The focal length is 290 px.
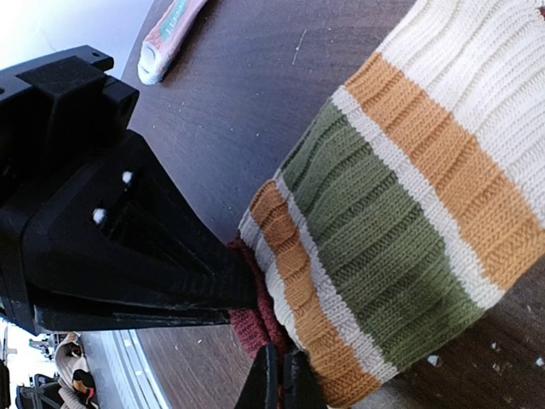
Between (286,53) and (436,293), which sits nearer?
(436,293)

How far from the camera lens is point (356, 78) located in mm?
85

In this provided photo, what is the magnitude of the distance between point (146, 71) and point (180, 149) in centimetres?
12.6

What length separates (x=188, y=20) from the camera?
8.16 inches

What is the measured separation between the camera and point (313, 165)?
92 mm

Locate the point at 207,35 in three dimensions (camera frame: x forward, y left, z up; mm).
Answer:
(193, 54, 129)

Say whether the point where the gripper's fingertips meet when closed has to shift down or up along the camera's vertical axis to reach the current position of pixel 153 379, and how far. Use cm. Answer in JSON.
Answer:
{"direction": "down", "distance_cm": 8.7}

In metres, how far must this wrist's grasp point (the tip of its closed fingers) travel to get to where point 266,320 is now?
0.015

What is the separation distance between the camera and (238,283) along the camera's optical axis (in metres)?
0.100

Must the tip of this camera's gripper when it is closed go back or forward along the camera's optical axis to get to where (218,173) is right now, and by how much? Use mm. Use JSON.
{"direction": "forward", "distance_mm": 56}

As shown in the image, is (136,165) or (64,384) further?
(64,384)

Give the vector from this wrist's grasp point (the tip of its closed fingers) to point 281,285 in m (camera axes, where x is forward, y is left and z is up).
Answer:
(0.001, 0.000, 0.028)

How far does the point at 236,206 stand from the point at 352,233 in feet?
0.223

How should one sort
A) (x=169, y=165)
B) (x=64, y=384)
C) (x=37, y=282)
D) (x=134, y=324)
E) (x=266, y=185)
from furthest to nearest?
(x=64, y=384) → (x=169, y=165) → (x=266, y=185) → (x=134, y=324) → (x=37, y=282)

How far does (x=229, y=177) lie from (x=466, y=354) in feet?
0.398

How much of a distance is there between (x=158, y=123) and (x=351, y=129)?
0.201m

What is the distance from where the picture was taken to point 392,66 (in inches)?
3.02

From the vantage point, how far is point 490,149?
2.11 inches

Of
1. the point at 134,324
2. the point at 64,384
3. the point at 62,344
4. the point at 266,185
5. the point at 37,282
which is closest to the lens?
the point at 37,282

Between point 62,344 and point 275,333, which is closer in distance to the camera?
point 275,333

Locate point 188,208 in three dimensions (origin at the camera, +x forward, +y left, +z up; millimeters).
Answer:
(104, 33, -2)

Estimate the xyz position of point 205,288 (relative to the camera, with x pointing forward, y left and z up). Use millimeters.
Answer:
(89, 23, -28)

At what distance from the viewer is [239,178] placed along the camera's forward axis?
0.134 meters

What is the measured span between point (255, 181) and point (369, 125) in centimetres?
5.9

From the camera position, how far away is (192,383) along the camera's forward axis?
14.6 centimetres

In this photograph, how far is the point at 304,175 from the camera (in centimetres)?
9.5

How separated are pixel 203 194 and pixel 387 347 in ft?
0.398
